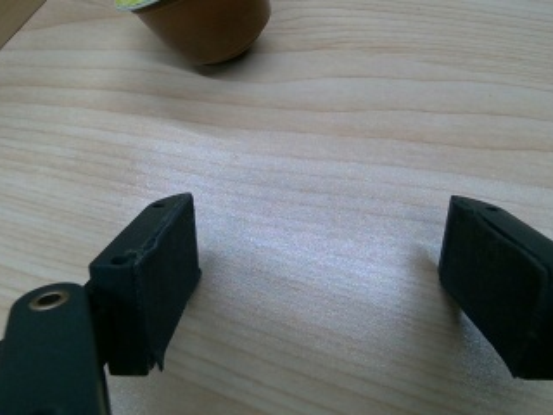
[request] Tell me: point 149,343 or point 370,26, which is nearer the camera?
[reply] Point 149,343
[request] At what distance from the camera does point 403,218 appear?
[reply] 11.1 cm
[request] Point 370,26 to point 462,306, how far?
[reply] 12.0 cm
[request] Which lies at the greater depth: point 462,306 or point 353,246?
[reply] Point 353,246
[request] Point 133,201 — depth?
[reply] 11.7 cm
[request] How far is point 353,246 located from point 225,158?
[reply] 5.0 cm
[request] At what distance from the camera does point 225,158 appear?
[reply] 12.4 cm
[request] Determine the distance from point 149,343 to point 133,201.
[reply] 6.3 cm
